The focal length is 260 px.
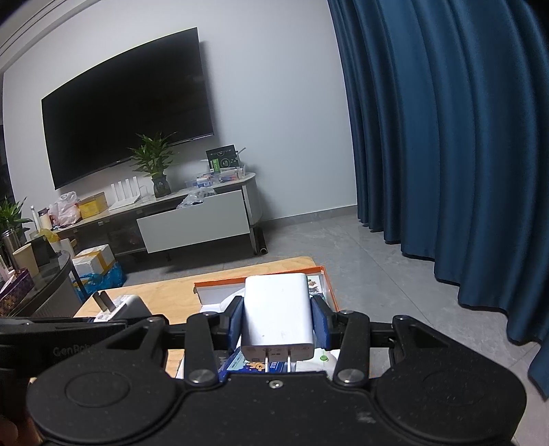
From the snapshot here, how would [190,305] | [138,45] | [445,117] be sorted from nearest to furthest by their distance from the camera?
[190,305] → [445,117] → [138,45]

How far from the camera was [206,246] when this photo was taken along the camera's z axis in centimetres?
170.7

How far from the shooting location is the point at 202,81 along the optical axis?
4.384 feet

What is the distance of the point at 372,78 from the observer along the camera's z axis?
1092mm

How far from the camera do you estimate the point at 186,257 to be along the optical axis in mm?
1587

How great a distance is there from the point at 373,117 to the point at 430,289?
0.962 metres

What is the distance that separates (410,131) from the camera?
0.936 metres

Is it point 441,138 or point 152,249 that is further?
point 152,249

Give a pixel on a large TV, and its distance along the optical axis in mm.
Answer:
(126, 109), 1310 mm

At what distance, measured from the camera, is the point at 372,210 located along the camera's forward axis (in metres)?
1.471

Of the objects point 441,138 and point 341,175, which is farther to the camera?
point 341,175

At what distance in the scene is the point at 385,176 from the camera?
1.245 m

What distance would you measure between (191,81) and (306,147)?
902 mm

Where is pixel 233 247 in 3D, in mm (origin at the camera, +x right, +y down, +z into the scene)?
(-280, 47, 1638)

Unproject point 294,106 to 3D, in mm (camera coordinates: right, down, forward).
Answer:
(121, -903, 1545)

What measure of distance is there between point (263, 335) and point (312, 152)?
1.722 m

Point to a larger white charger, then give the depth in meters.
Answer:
(276, 315), 0.116 meters

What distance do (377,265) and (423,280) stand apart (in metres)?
0.258

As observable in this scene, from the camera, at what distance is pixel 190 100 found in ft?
4.494
